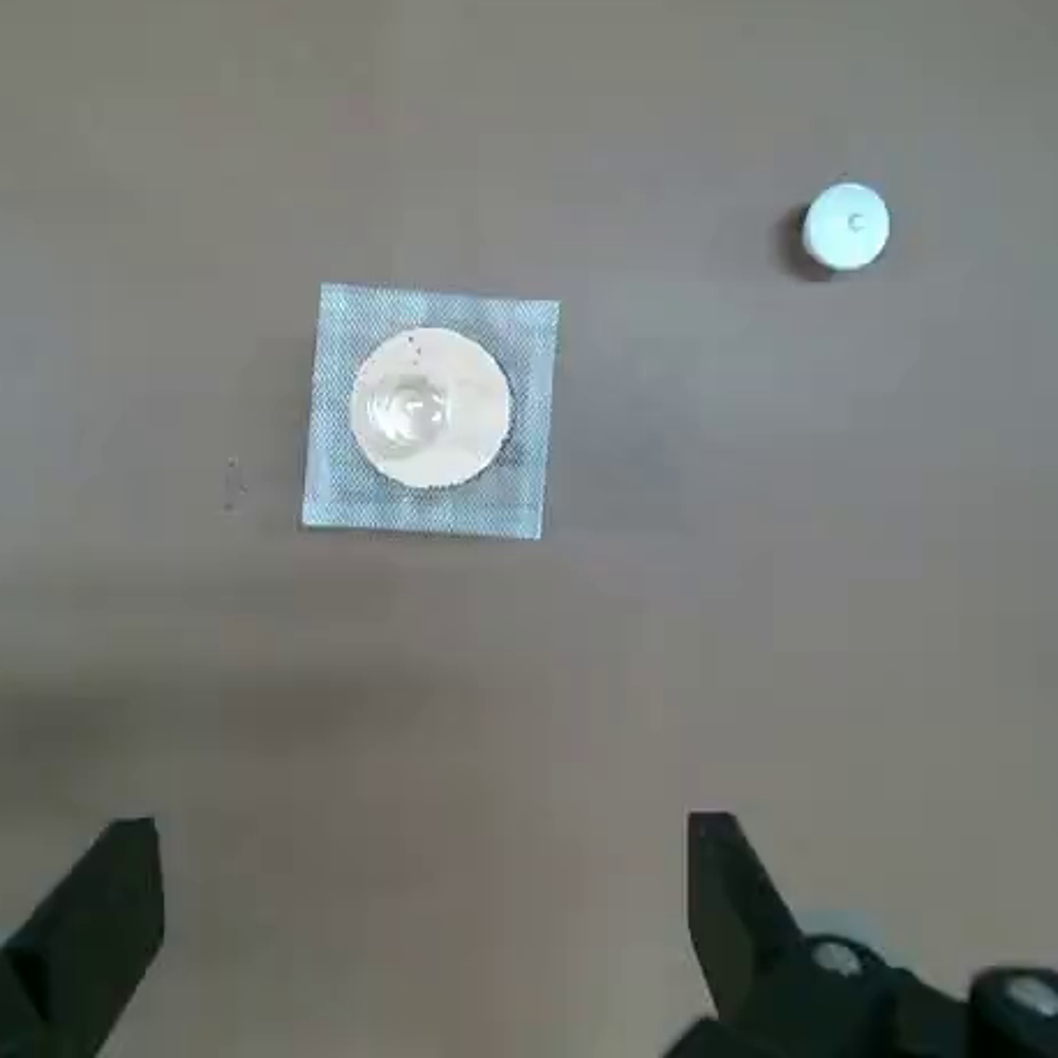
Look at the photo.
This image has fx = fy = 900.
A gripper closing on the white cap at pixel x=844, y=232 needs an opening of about 5.3 centimetres.
